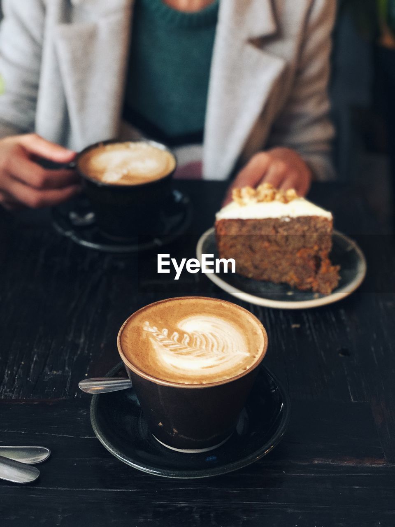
the slice of carrot cake grasp width:
3 inches
object width the second coffee cup at (127, 186):
4 inches
farther of the slice of carrot cake and the dark ceramic cup at (192, 406):
the slice of carrot cake
longest extent of the slice of carrot cake:
5 inches
the dark saucer at (171, 464) distance to camera:
22 inches
the second coffee cup at (127, 186) vs the cappuccino cup at (192, 367) nearer:
the cappuccino cup
the cappuccino cup at (192, 367) width across:
4 inches
width across the dark ceramic cup at (192, 406):
4 inches
